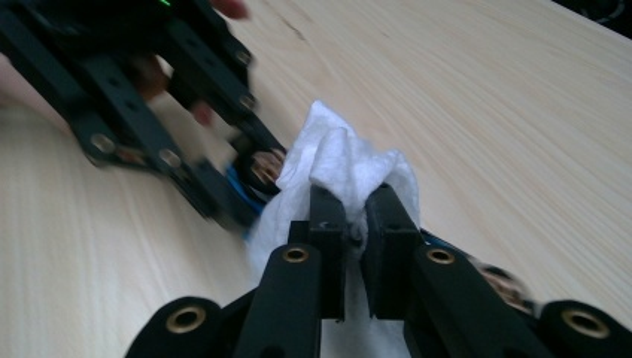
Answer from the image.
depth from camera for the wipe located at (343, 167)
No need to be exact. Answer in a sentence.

The wipe located at (343, 167) appears at a camera distance of 9 cm.

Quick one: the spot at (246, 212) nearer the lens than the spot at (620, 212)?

yep

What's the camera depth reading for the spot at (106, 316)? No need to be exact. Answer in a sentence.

The spot at (106, 316) lies at roughly 15 cm from the camera.

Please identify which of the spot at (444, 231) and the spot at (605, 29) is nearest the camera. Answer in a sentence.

Comparing how far the spot at (444, 231) and the spot at (605, 29) are from the camera, the nearer is the spot at (444, 231).

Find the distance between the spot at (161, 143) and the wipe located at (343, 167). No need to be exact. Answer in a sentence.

The distance of the spot at (161, 143) from the wipe located at (343, 167) is about 8 cm.

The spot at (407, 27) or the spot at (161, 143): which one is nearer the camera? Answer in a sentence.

Of the two, the spot at (407, 27) and the spot at (161, 143), the one nearest the camera is the spot at (161, 143).

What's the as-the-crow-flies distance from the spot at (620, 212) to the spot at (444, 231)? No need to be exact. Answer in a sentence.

Measured point to point, the spot at (620, 212) and the spot at (444, 231) are 12 cm apart.

